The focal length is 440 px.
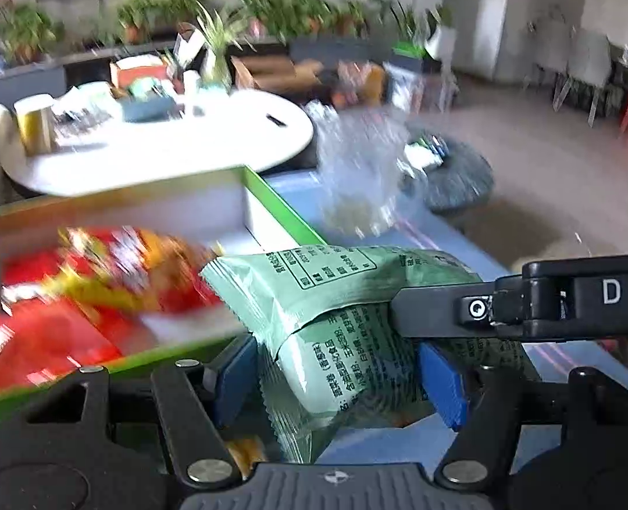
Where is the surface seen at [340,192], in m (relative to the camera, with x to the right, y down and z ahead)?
(0.024, -0.056, 0.389)

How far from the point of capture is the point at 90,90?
1011mm

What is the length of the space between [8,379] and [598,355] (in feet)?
1.284

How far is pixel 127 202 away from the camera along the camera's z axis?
1.114ft

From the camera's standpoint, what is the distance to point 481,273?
0.368 metres

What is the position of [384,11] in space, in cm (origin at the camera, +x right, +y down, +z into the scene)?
(46.8, -168.1, 265.3)

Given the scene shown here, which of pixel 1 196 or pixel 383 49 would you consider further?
pixel 383 49

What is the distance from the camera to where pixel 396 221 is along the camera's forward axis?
17.14 inches

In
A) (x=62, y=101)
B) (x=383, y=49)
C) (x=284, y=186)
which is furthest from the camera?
(x=383, y=49)

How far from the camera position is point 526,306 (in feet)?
0.289

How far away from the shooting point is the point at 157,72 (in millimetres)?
1089

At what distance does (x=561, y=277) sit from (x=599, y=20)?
5527mm

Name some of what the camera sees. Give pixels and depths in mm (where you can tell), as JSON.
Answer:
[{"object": "clear glass mug", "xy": [360, 179]}, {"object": "green box", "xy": [116, 365], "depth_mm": 180}, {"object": "green snack bag", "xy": [336, 319], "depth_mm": 133}]

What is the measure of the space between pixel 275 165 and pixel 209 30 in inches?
23.86

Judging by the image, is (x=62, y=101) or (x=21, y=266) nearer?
(x=21, y=266)

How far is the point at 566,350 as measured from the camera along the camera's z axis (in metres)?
0.289

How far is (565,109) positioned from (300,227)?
14.507ft

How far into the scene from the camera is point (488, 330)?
0.346 feet
